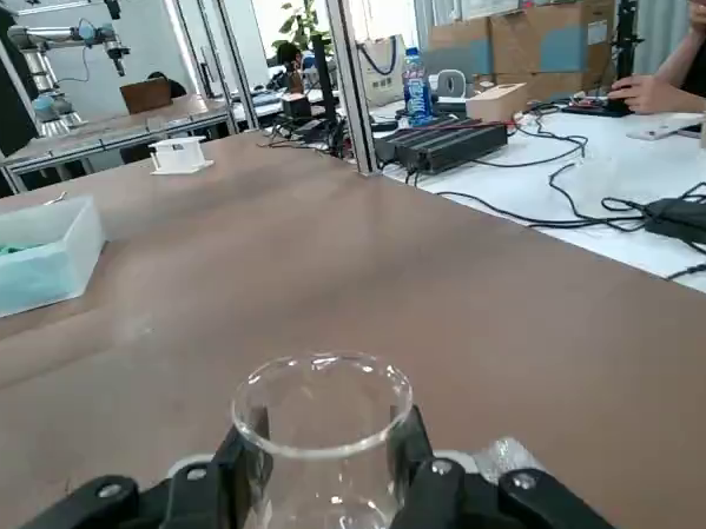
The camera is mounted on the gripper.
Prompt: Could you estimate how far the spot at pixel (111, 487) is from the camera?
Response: 10.1cm

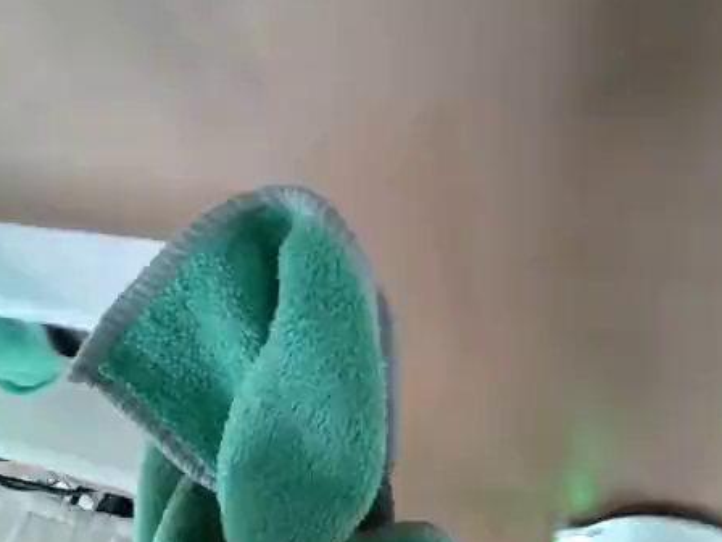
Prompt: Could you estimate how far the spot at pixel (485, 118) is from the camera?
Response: 33.8cm

